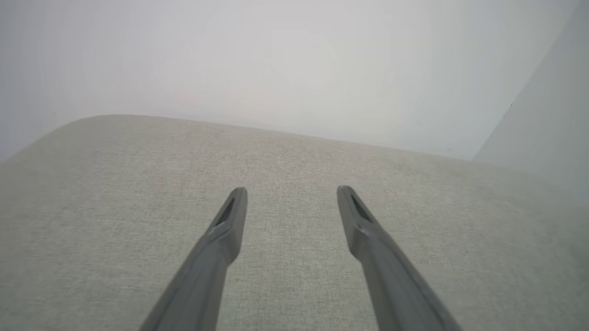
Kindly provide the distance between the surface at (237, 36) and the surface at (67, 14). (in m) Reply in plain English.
That's roughly 0.328m.
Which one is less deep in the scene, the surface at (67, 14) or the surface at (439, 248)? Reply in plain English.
The surface at (439, 248) is nearer the lens.
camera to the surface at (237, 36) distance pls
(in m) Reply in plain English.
The camera is 0.474m from the surface at (237, 36).
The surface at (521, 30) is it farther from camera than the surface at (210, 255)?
Yes
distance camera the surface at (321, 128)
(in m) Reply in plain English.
About 0.616m from the camera.
